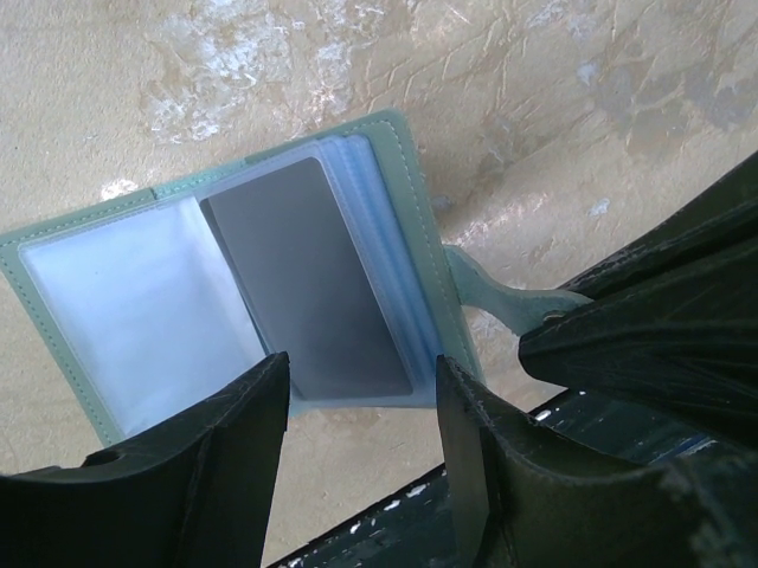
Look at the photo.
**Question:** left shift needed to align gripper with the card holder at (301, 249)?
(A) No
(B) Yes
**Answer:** (B) Yes

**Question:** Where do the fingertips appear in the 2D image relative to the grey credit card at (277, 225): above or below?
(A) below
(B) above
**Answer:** (A) below

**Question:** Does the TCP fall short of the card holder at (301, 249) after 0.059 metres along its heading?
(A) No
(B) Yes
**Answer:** (A) No

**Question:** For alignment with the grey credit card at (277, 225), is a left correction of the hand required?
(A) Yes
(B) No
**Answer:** (A) Yes

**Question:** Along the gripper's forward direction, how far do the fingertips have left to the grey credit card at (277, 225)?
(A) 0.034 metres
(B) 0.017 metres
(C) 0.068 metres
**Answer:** (A) 0.034 metres

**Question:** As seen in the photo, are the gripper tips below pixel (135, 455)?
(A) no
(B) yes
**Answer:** (A) no

